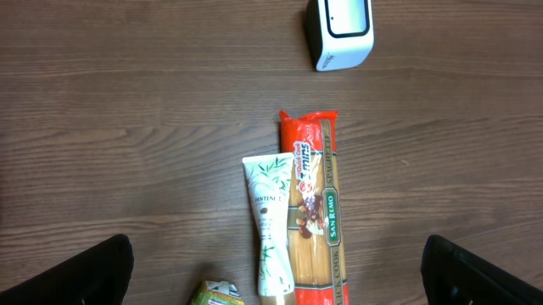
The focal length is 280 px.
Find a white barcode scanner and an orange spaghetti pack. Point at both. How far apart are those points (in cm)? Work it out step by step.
White barcode scanner: at (338, 18), depth: about 41.3 cm
Orange spaghetti pack: at (308, 131), depth: about 40.1 cm
Difference in the image plane: about 17.8 cm
Depth difference = 41.3 - 40.1 = 1.2 cm
Total distance = sqrt(difference in the image plane^2 + depth difference^2) = sqrt(17.8^2 + 1.2^2) = 17.8 cm
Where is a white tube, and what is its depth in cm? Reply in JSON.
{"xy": [268, 169], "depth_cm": 38.7}
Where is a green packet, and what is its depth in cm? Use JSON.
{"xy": [217, 292], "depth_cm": 33.4}
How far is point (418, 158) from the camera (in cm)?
47.7
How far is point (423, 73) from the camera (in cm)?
51.6
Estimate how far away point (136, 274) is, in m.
0.36
